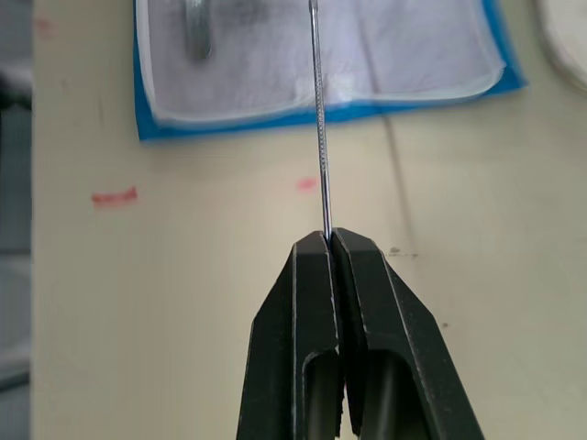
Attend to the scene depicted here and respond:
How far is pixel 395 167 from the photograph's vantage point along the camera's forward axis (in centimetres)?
18.0

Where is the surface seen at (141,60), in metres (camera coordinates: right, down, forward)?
(-0.078, -0.082, 0.187)

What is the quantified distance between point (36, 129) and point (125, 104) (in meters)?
0.047

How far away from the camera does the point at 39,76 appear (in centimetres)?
19.2

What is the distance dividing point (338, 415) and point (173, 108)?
0.164m

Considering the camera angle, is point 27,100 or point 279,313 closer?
point 279,313

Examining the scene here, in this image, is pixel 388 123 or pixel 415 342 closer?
pixel 415 342

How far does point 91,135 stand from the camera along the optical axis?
0.184 m

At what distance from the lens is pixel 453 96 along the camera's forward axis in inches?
7.41

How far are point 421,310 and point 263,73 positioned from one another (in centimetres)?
15.8

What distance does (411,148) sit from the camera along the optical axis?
0.182m

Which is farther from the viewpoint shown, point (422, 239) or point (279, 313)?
point (422, 239)

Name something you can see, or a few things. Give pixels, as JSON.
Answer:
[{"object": "thin silver rod-like instrument", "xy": [320, 110]}]

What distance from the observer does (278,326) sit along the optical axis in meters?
0.062

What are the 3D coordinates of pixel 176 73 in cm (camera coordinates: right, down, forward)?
(-5.9, -7.4, 18.6)

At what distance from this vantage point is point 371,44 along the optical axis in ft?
0.633

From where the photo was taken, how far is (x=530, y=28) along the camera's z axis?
0.207m

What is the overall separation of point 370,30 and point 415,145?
0.069 m
